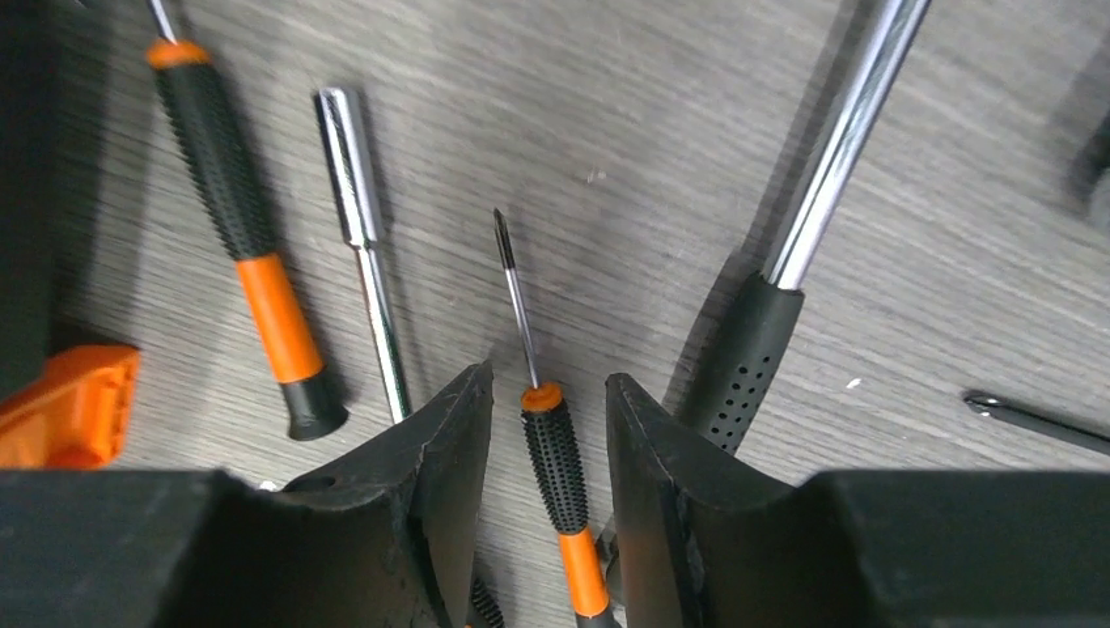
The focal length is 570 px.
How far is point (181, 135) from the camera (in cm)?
12.1
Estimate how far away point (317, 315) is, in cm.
14.8
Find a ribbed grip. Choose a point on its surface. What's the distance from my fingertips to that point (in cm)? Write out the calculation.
Where the fingertips would meet: at (546, 380), depth ≈ 14.9 cm
Ribbed grip: at (549, 428), depth ≈ 15.0 cm
Ahead = object depth − fingertip depth = 15.0 − 14.9 = 0.1 cm
Right of the fingertips ≈ 0.1 cm
Down from the fingertips ≈ 1.3 cm
Straight-line distance = √(ahead² + right² + down²) = √(0.1² + 0.1² + 1.3²) = 1.3 cm
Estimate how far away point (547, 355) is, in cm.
15.3
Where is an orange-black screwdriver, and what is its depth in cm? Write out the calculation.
Location: (190, 85)
Edge pixels: (215, 226), (269, 205)
Apparent size = √((269 − 215)² + (226 − 205)²) = 58 px
Physical size ≈ 1.2 cm
Distance = focal length × physical size / apparent size = 570 × 1.2 / 58 = 11.8 cm
